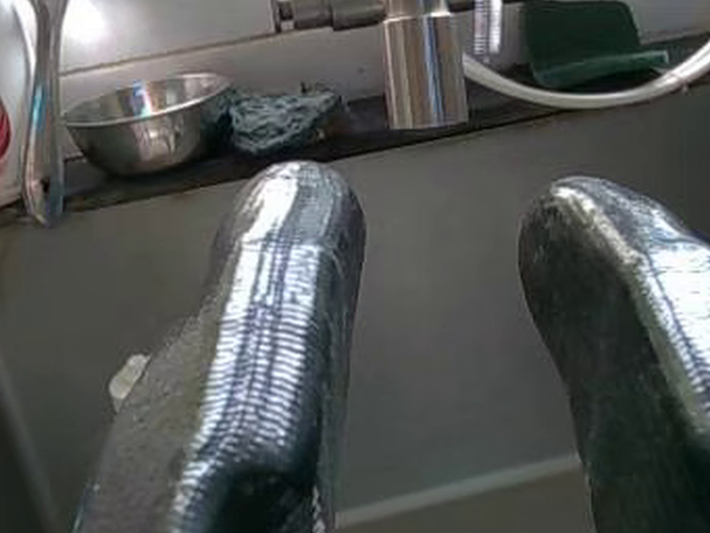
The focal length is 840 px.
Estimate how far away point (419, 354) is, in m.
0.47
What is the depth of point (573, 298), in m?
0.09
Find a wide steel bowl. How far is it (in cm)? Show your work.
Pixel: (140, 130)
Opposite edges: (78, 144), (216, 110)
Apparent size = sqrt((216 - 78)^2 + (144 - 110)^2) = 142 px
Physical size: about 6.9 cm
Distance from the camera = focal length * physical size / apparent size = 840 * 6.9 / 142 = 40.8 cm
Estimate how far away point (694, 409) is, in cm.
6.1
